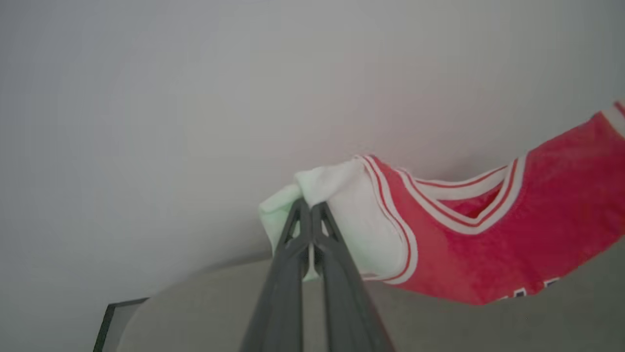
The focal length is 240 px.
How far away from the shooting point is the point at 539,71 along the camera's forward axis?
12.52 inches

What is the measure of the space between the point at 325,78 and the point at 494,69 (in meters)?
0.227

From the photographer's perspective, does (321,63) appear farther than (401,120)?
No

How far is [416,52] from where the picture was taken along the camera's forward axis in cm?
26.9

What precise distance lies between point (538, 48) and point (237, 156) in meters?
0.419

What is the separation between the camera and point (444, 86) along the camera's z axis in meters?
0.305

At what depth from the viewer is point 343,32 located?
245 mm

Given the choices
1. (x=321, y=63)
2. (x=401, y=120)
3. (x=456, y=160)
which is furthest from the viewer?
(x=456, y=160)

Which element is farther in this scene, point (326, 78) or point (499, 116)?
point (499, 116)

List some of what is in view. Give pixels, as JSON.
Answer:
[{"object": "plain pale wall", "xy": [146, 98]}, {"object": "garment", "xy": [488, 244]}]

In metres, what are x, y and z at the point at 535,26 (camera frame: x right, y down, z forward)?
(0.273, -0.174, 0.274)

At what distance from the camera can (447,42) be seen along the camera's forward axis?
10.59 inches

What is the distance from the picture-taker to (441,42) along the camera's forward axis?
267 millimetres

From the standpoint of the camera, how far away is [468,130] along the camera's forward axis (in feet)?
1.195

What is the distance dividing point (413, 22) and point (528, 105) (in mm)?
257

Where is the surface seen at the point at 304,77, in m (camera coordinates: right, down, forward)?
(-0.007, -0.102, 0.267)

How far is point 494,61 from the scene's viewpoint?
296 mm

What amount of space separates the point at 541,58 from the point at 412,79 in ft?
0.629
